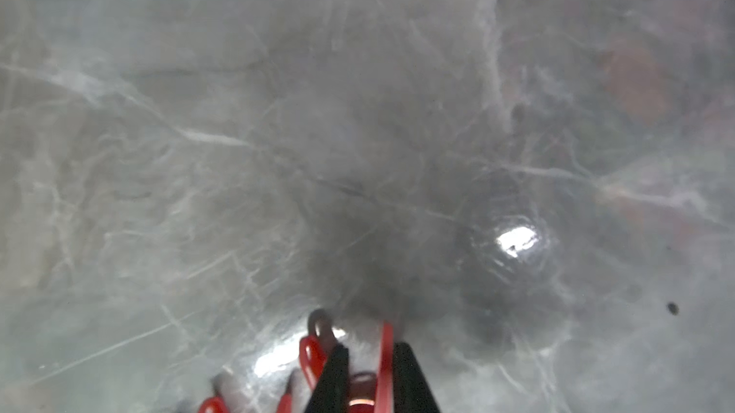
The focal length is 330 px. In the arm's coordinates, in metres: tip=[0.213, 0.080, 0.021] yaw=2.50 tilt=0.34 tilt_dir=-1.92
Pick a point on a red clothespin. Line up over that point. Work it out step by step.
Red clothespin: at (377, 407)
Going straight down, the gripper lands at: (362, 362)
Error right in the image ≈ 0.004 m
Error up in the image ≈ -0.020 m
Image right, in the arm's axes = (cos(yaw), sin(yaw)) = (cos(2.50), sin(2.50)) = (-0.801, 0.598)
Image up, in the arm's axes = (-sin(yaw), cos(yaw)) = (-0.598, -0.801)
Move = error right · image right + error up · image up = 0.004 · (-0.801, 0.598) + (-0.020) · (-0.598, -0.801) = (0.009, 0.018) m
Target = tip + move = (0.213, 0.080) + (0.009, 0.018) = (0.222, 0.098) m
Length of the move = √(0.009² + 0.018²) = 0.02012 m
Lined up to begin with (within 0.02 m)? 0.02012 ≥ 0.02, so no
